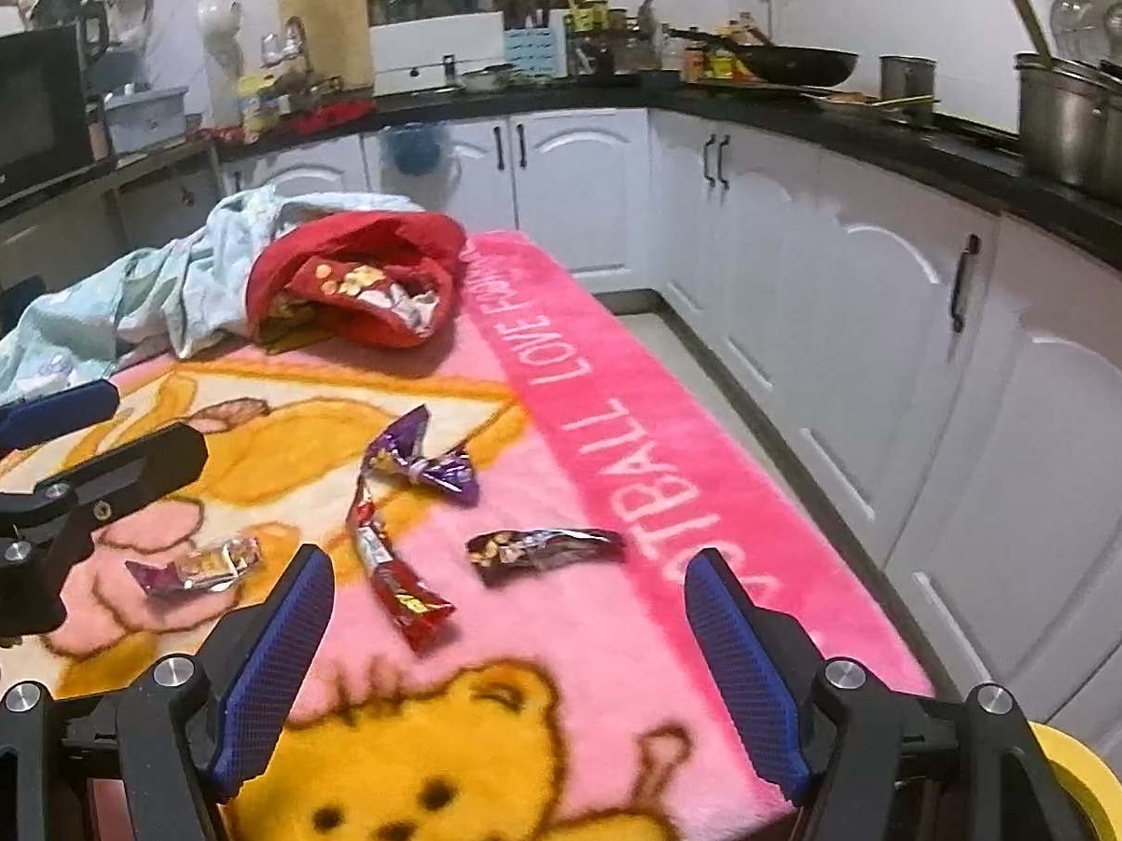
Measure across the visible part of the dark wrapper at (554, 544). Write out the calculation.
Actual span: about 7.6 cm
Endpoints: (471, 563), (612, 532)
Apparent span = sqrt((612 - 471)^2 + (563 - 532)^2) = 144 px
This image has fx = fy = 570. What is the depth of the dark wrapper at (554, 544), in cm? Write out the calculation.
Depth = focal length * actual span / apparent span = 570 * 7.6 / 144 = 30.1 cm
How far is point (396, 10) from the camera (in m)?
1.707
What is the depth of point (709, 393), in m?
1.413
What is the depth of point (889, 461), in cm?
73.9
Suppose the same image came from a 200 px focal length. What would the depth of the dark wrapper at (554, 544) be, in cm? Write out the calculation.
Depth = focal length * actual span / apparent span = 200 * 7.6 / 144 = 10.6 cm
